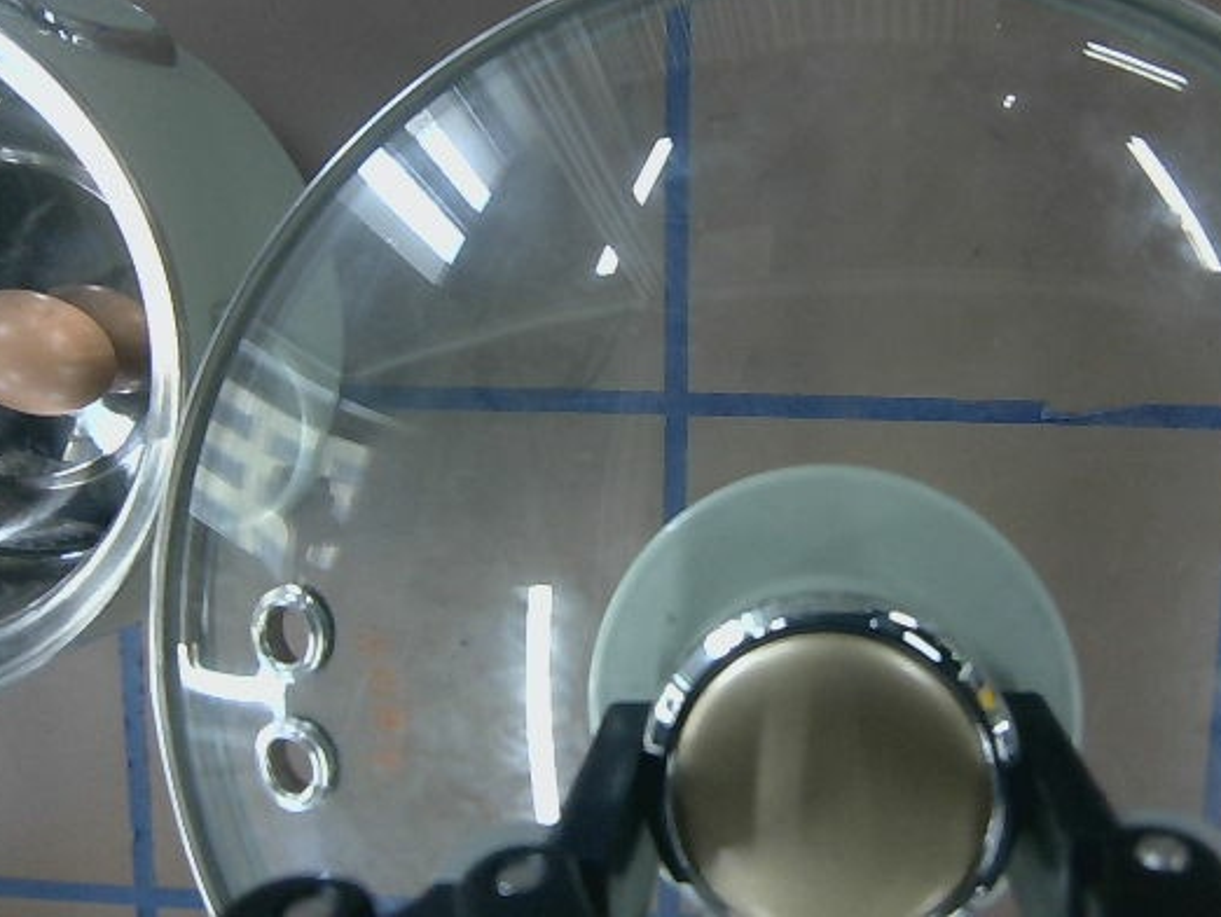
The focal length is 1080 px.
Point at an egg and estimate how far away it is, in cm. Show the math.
Position in the image: (47, 356)
Opposite edges: (50, 298), (50, 415)
Span in pixels = 415 - 298 = 117 px
Physical span ≈ 4.3 cm
Distance from the camera = focal length * physical span / span in pixels = 1080 * 4.3 / 117 = 39.7 cm
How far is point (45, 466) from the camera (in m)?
0.418
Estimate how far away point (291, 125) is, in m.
0.446
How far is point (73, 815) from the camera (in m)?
0.488
